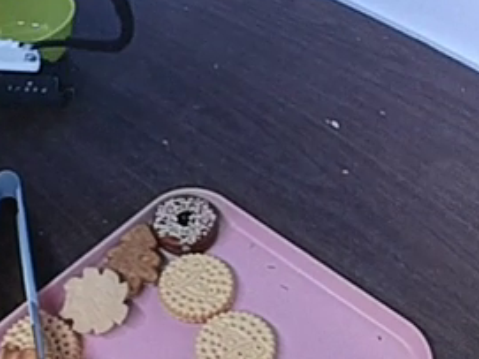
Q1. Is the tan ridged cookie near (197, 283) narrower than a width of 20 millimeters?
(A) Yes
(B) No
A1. B

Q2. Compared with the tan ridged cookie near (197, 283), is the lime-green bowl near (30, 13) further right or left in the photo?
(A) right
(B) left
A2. B

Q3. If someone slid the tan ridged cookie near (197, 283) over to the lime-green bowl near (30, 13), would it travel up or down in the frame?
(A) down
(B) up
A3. B

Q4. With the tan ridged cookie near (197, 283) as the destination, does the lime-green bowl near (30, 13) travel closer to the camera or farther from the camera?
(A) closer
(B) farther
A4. A

